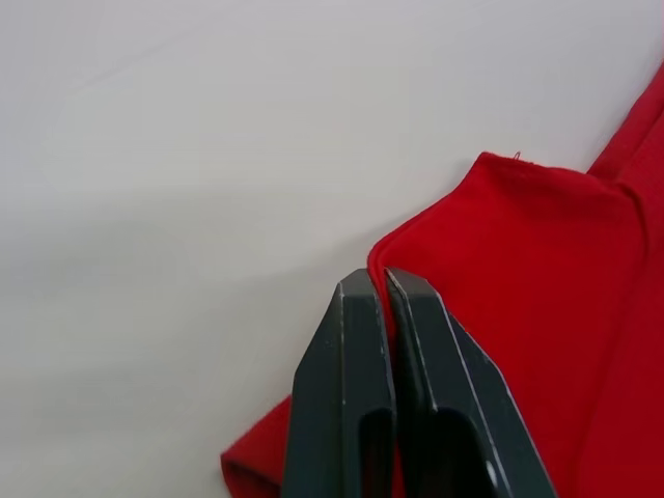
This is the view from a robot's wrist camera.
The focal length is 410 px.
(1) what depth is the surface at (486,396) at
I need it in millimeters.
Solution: 58 mm.
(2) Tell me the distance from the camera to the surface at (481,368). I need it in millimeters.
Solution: 62 mm.
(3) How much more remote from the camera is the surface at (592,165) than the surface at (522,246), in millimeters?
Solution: 28 mm.
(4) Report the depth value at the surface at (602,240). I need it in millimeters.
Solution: 124 mm.
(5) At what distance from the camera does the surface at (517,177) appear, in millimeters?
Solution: 127 mm.
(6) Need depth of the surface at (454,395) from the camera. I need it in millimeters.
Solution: 58 mm.
